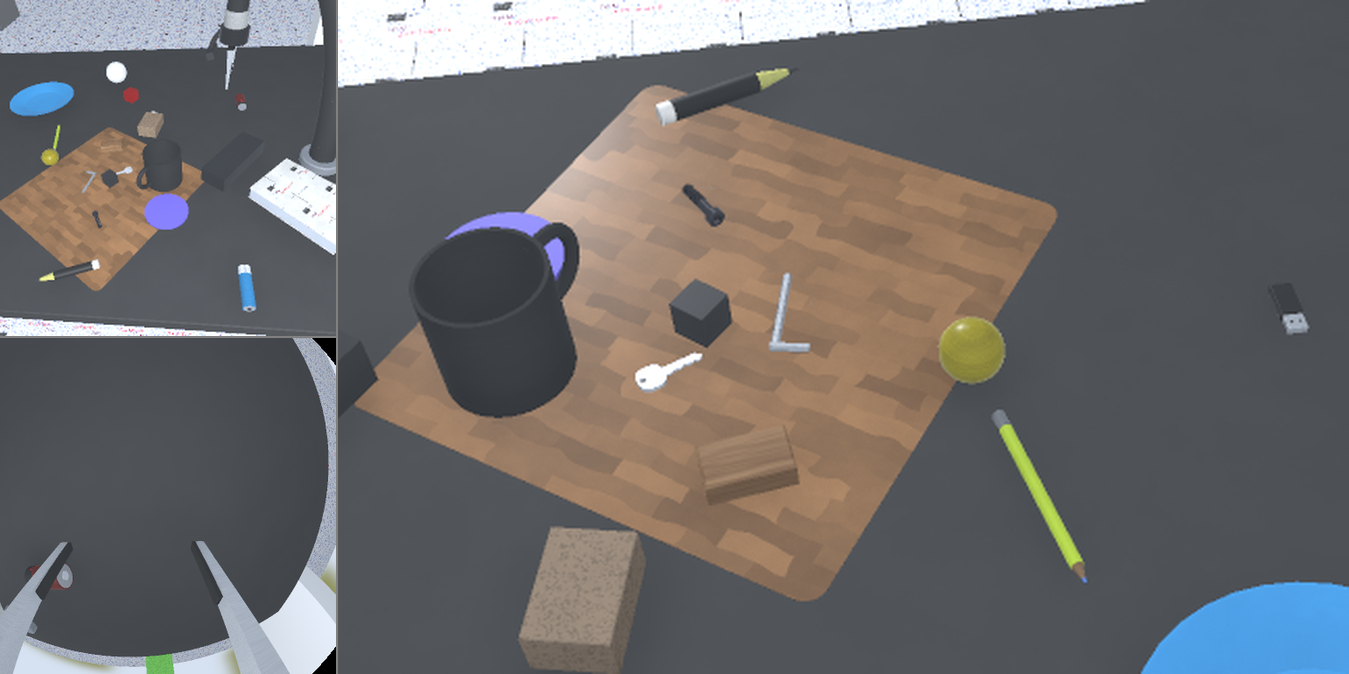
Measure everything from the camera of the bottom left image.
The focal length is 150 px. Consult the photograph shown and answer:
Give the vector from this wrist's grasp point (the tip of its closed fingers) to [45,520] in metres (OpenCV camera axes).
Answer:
(-0.078, -0.013, 0.008)

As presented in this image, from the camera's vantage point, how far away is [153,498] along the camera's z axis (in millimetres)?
102

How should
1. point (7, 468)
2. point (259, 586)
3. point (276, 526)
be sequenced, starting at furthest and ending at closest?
point (259, 586) → point (276, 526) → point (7, 468)

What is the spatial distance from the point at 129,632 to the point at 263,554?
219 millimetres

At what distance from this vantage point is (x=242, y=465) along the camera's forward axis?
0.106m

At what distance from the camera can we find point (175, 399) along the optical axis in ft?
0.272

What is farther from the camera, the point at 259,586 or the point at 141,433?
the point at 259,586

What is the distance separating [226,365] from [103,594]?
249mm

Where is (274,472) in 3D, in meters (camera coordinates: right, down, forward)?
(0.104, -0.031, 0.114)

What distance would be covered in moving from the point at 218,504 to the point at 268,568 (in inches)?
5.49

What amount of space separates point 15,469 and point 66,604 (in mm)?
172

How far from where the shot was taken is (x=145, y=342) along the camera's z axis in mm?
62

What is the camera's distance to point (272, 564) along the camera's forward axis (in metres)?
0.158

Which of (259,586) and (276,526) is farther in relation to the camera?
(259,586)

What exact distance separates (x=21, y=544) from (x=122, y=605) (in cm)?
13.2

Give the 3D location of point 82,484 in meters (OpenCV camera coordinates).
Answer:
(-0.060, -0.015, 0.090)

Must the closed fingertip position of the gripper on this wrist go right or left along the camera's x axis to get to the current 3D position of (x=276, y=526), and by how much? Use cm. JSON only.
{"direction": "right", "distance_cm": 14.6}

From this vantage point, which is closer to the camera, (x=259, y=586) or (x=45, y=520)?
(x=45, y=520)

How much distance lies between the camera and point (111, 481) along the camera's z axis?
9.3 centimetres

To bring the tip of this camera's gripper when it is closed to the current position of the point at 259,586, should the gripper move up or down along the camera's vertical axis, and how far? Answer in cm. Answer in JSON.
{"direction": "down", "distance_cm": 9.4}

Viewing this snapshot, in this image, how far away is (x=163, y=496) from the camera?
0.103m

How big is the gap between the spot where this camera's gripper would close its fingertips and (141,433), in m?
0.073

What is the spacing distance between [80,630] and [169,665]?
257.2 centimetres

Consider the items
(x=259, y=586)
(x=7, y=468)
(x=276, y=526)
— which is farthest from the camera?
(x=259, y=586)

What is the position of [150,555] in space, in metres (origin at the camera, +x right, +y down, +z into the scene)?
(-0.014, 0.041, 0.117)

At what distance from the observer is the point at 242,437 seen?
0.324 ft

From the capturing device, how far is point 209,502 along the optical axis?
11.1 centimetres
